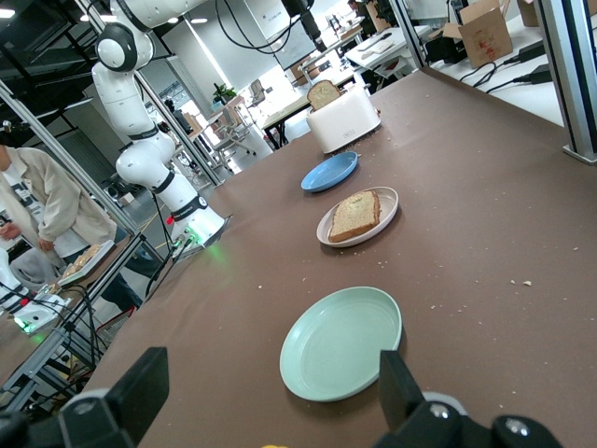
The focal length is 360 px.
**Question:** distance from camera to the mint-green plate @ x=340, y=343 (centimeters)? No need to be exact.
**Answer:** around 54 centimeters

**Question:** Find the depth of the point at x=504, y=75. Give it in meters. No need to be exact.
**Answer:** around 1.05 meters

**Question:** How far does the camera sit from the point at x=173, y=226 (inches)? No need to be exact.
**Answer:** around 51 inches

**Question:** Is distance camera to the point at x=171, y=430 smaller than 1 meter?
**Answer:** yes

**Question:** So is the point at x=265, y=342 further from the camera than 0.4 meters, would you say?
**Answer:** yes

